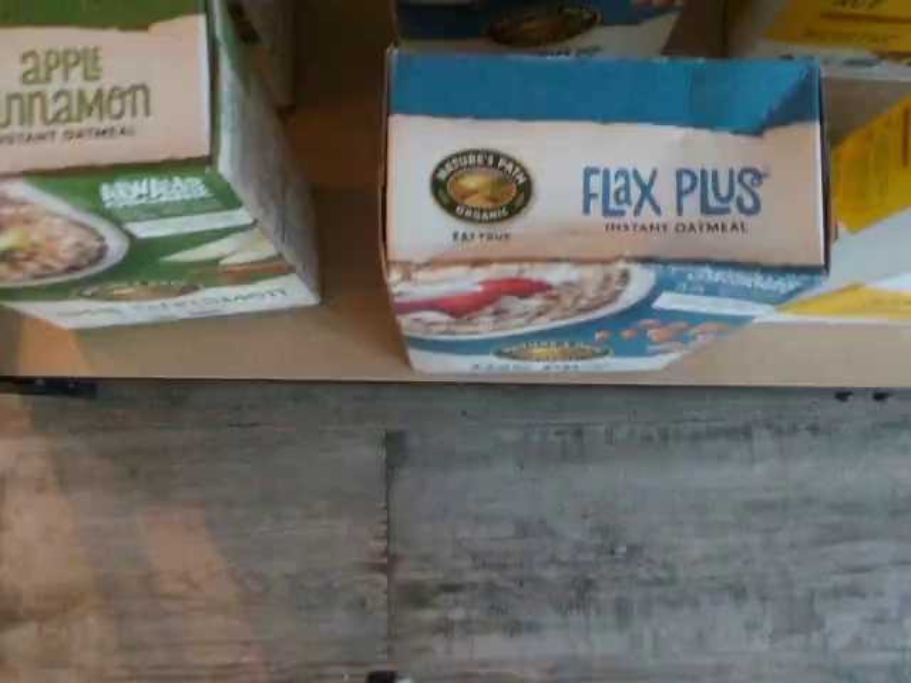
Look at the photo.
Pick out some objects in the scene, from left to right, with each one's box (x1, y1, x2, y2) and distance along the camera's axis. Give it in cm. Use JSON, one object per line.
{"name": "green oatmeal box", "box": [0, 0, 319, 329], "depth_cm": 23.8}
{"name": "blue oatmeal box", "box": [384, 51, 828, 373], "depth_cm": 24.5}
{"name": "yellow box", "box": [777, 97, 911, 323], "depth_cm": 31.1}

